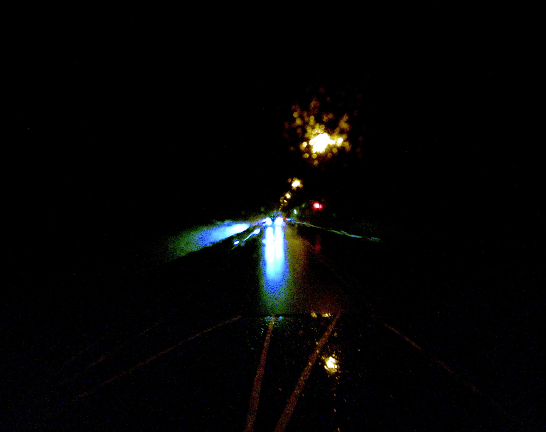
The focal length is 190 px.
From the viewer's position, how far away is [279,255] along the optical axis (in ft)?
26.7

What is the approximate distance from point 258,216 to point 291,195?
969 centimetres

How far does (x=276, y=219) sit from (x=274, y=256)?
71.1 ft

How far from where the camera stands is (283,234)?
17675mm

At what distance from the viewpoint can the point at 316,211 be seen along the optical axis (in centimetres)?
3251

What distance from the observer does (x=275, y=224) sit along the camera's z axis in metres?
29.6

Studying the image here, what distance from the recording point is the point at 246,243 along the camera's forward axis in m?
12.3

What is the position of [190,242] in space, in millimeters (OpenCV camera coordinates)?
(-3381, 1002, 7771)

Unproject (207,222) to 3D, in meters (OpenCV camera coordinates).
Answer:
(-3.42, 0.24, 9.85)

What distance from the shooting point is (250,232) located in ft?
62.2

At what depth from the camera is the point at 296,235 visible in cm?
1612

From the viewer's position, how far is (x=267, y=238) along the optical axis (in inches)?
575

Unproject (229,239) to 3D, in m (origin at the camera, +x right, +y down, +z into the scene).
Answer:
(-3.02, 1.46, 13.11)

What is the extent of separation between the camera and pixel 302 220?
50.2 metres
